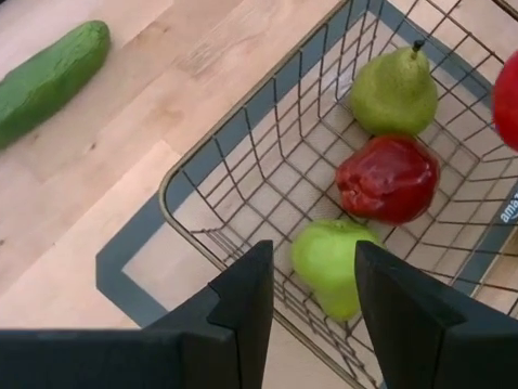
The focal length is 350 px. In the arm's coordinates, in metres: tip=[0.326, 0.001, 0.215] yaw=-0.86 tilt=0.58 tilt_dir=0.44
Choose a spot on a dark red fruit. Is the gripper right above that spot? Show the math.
Dark red fruit: pixel (387, 178)
Going straight down, the gripper lands at: (252, 266)
Error right in the picture ≈ 0.098 m
Error up in the picture ≈ 0.068 m
Picture right, in the arm's axes = (cos(yaw), sin(yaw)) = (cos(-0.86), sin(-0.86)) = (0.652, -0.758)
Picture up, in the arm's axes = (-sin(yaw), cos(yaw)) = (0.758, 0.652)
Move = error right * picture right + error up * picture up = 0.098 * (0.652, -0.758) + 0.068 * (0.758, 0.652) = (0.115, -0.030) m
Goal = tip + move = (0.326, 0.001) + (0.115, -0.030) = (0.441, -0.029) m
Length of the move = sqrt(0.115^2 + (-0.030)^2) = 0.119 m
Lined up (within 0.02 m)? 0.119 >= 0.02, so no
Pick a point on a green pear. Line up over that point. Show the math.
Green pear: pixel (395, 91)
Going straight down, the gripper lands at: (252, 266)
Error right in the picture ≈ 0.111 m
Error up in the picture ≈ 0.143 m
Picture right, in the arm's axes = (cos(yaw), sin(yaw)) = (cos(-0.86), sin(-0.86)) = (0.652, -0.758)
Picture up, in the arm's axes = (-sin(yaw), cos(yaw)) = (0.758, 0.652)
Move = error right * picture right + error up * picture up = 0.111 * (0.652, -0.758) + 0.143 * (0.758, 0.652) = (0.181, 0.009) m
Goal = tip + move = (0.326, 0.001) + (0.181, 0.009) = (0.507, 0.010) m
Length of the move = sqrt(0.181^2 + 0.009^2) = 0.181 m
Lined up before the move (within 0.02 m)? 0.181 >= 0.02, so no
